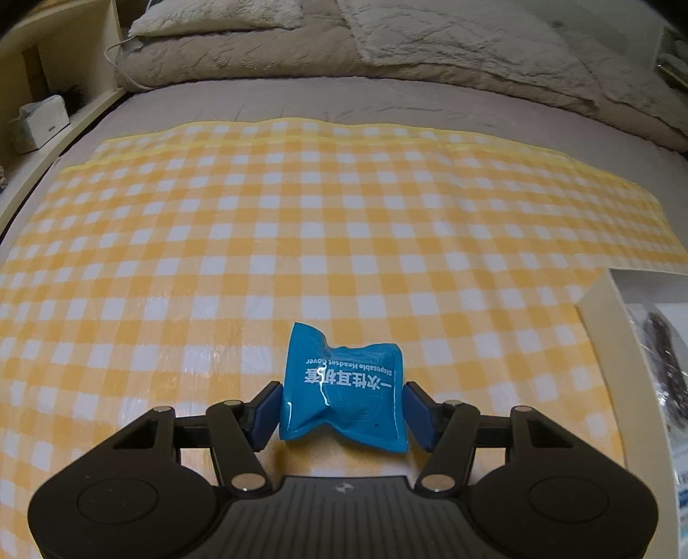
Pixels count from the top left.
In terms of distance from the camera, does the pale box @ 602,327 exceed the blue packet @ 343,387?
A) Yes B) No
A)
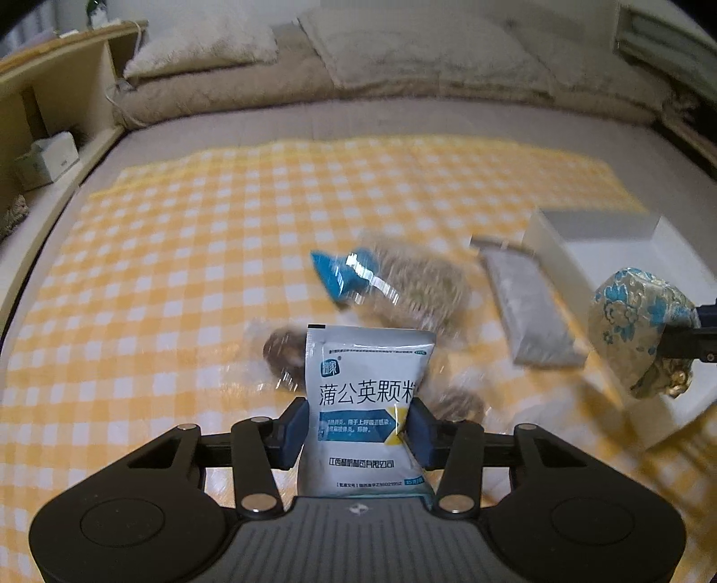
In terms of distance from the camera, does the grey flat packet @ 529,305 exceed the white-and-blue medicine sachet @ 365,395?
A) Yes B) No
A)
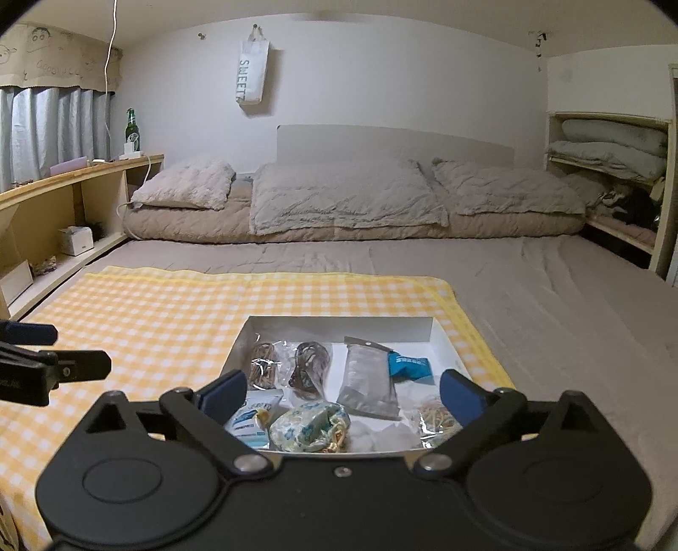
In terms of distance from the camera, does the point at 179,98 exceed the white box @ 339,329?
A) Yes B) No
A)
